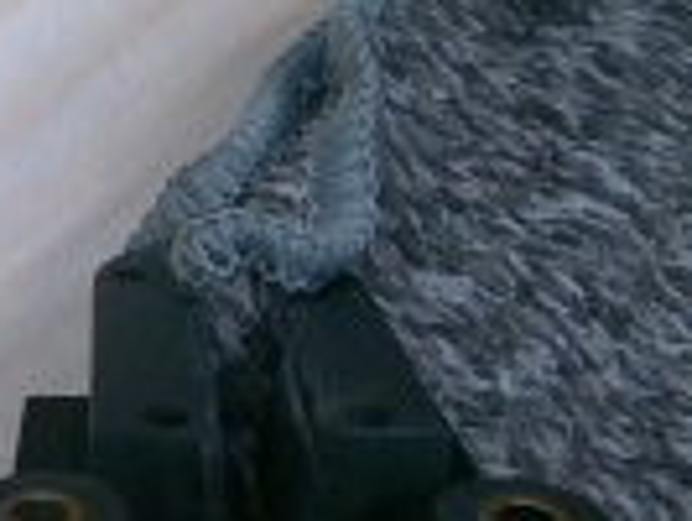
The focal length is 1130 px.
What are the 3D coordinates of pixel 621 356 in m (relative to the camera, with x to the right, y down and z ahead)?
(0.024, 0.009, 0.109)

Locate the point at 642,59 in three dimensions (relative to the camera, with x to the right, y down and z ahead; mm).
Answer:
(28, -20, 119)

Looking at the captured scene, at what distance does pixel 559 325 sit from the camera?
10.7cm

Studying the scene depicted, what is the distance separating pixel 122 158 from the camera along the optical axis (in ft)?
0.469

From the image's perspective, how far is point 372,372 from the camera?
8.0cm

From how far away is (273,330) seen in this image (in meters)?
0.088

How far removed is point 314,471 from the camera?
0.075 m

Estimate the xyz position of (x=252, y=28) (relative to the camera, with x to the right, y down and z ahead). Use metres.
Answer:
(-0.013, -0.032, 0.156)

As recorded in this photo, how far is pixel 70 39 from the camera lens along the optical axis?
148mm

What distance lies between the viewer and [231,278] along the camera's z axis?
0.293ft

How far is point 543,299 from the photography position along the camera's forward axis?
106 millimetres

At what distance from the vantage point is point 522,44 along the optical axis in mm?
113

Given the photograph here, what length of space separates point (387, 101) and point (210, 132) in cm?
5.0

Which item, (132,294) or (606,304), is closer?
(132,294)

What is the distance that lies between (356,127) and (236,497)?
0.031 meters

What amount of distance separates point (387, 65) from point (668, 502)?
47 mm

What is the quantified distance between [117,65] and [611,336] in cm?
7.4

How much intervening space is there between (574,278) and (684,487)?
0.85 inches
